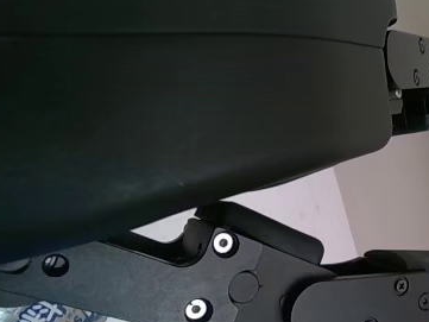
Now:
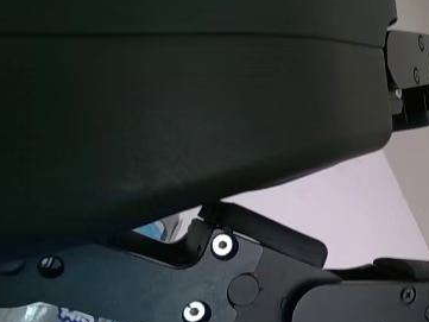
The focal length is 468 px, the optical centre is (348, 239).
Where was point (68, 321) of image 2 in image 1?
out of view
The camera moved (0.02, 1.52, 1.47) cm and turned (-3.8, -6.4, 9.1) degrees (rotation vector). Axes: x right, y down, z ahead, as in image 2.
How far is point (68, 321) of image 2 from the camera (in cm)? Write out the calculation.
Match in image 1: out of view, so can't triangulate
Depth ≈ 11.5 cm
